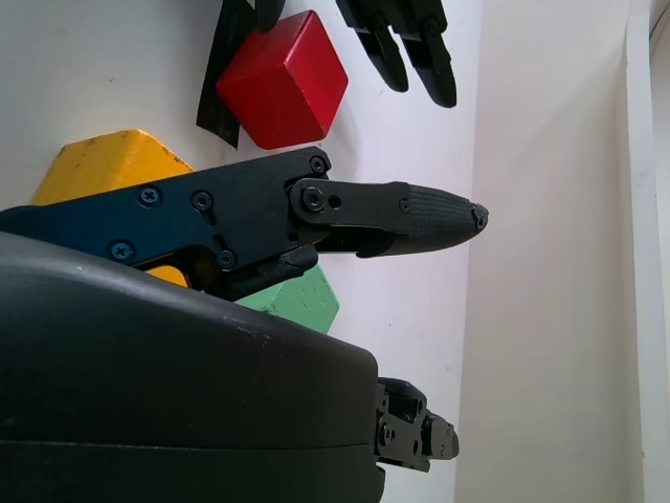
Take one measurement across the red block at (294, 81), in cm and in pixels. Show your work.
True size ≈ 6.4 cm
Endpoints: (233, 111), (338, 61)
Apparent size = √((338 − 233)² + (111 − 61)²) = 116 px
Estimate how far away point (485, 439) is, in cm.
77.9
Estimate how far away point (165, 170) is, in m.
0.129
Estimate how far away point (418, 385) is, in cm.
49.2
